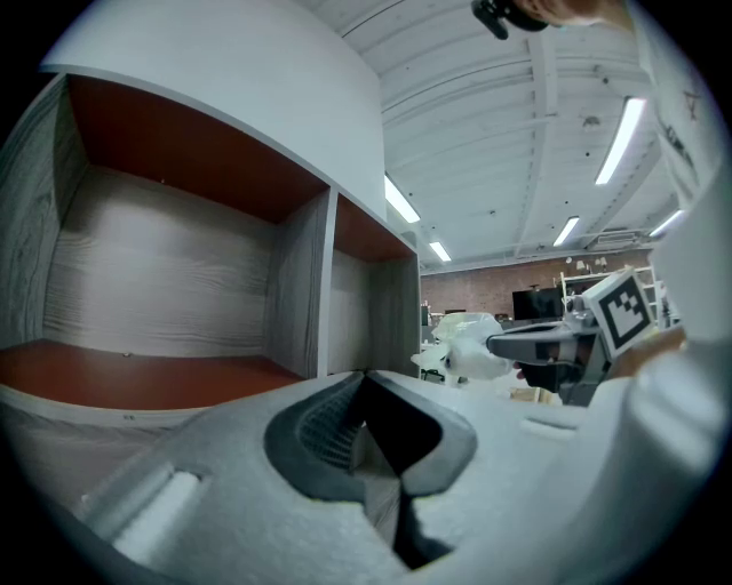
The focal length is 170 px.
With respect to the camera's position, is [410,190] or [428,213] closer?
[410,190]

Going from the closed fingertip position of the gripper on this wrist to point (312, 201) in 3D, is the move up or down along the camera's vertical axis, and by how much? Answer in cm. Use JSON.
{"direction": "up", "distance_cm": 16.1}

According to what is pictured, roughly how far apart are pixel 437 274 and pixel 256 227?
5.263 m

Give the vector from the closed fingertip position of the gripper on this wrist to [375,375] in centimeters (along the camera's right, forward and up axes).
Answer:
(-0.2, -0.9, 0.1)

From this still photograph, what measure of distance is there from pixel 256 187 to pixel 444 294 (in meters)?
5.180

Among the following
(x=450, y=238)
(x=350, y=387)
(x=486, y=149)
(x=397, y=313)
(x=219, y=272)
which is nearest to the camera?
(x=350, y=387)

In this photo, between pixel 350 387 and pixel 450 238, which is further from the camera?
pixel 450 238

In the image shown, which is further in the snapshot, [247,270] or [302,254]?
[247,270]

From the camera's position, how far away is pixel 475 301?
4298mm

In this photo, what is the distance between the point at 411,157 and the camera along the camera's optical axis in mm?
1622

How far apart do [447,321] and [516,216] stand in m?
3.704

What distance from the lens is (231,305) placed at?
18.9cm

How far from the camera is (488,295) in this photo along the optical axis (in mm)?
4130

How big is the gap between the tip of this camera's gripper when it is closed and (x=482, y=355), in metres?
0.167

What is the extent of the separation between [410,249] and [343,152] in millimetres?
336

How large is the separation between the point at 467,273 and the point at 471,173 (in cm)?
331.0

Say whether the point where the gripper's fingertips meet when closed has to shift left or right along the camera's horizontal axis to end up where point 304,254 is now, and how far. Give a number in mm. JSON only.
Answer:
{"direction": "left", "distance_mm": 75}

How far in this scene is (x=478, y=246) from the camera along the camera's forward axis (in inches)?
148.28

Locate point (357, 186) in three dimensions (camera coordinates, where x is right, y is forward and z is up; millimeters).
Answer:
(-25, 434, 289)

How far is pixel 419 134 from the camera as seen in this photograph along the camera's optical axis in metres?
1.332

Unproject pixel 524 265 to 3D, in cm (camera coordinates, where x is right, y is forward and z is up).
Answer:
(429.8, 371.9, 69.3)

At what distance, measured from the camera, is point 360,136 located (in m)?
0.476

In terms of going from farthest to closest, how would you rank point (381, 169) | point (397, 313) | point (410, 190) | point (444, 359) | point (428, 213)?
point (428, 213) > point (410, 190) > point (381, 169) > point (397, 313) > point (444, 359)

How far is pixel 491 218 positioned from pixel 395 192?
7.319 ft

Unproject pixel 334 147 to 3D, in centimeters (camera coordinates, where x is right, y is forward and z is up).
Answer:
(-8.3, 36.6, 37.0)

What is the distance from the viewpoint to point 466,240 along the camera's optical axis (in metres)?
3.571

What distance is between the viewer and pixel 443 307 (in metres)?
4.723
